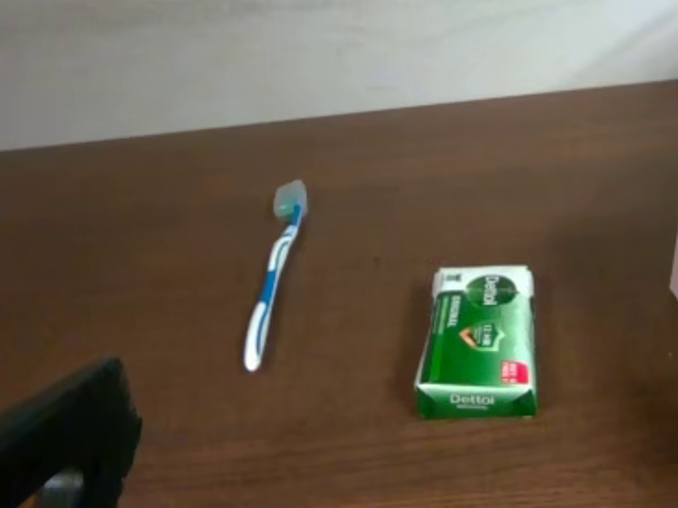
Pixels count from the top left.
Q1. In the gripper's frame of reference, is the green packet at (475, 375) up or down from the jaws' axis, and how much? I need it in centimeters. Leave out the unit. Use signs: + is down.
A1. 13.3

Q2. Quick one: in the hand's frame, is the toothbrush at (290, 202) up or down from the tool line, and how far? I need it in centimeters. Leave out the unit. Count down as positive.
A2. 14.9

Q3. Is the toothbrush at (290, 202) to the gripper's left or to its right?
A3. left

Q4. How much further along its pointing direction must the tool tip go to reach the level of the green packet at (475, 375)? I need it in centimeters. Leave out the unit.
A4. 13.9

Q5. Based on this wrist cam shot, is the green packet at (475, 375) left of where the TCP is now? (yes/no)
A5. no

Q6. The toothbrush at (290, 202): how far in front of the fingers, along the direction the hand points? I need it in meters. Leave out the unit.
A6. 0.338

